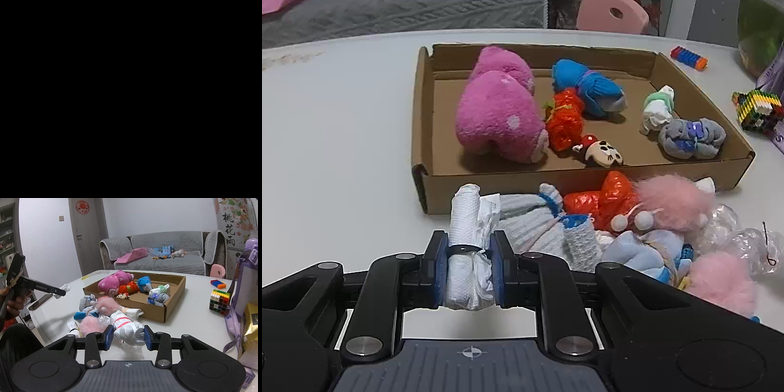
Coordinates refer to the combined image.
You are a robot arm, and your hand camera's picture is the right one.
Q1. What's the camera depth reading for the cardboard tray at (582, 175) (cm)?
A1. 26.3 cm

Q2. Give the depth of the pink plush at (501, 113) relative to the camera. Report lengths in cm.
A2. 28.5 cm

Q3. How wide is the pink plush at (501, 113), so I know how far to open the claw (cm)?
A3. 7.2 cm

